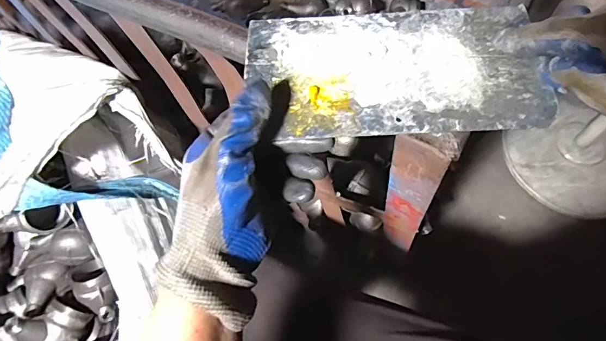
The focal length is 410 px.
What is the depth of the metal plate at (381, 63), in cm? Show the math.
Edges: (243, 77), (544, 61)
Real size ~ 23.8 cm
Size in pixels = sqrt((544 - 243)**2 + (77 - 61)**2) = 301 px
Depth = focal length * real size / size in pixels = 410 * 23.8 / 301 = 32.4 cm
